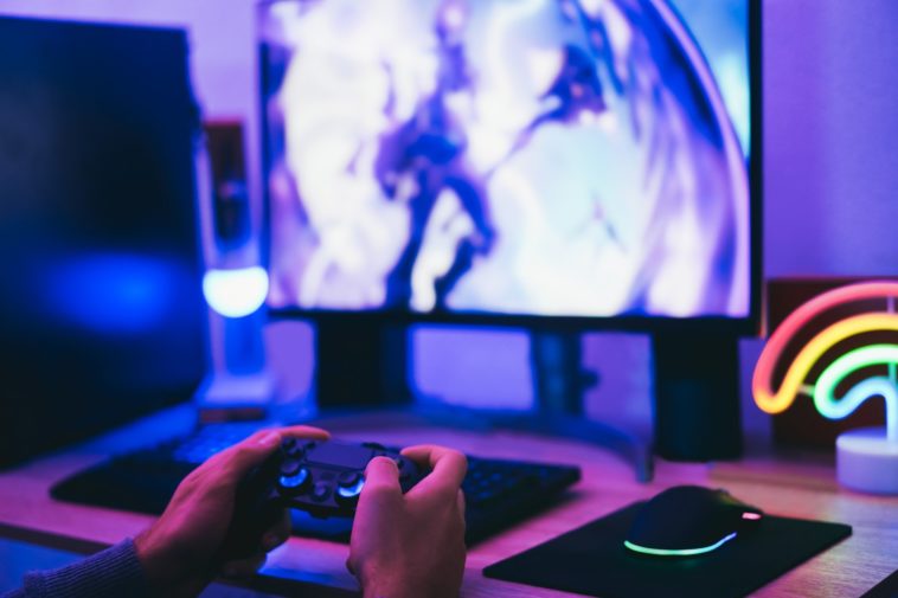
What length does the black keyboard at pixel (x=181, y=456) have in centimeters? Reply in plain English.
Answer: I'd put the black keyboard at pixel (x=181, y=456) at 41.8 cm.
I want to know how far the glowing lamp stand at pixel (x=237, y=347) is from the camera. [centimeters] Reply in plain English.
Answer: About 163.9 cm from the camera.
How far would I have to move to get from the glowing lamp stand at pixel (x=237, y=347) to the black game controller at pixel (x=306, y=486) in a straight line in centimeters? Reply in plain English.
Answer: Looks like 59.0 cm.
Farther one, the black keyboard at pixel (x=181, y=456) or the computer mouse at pixel (x=690, y=522)? Reply in plain English.
Answer: The black keyboard is the more distant one.
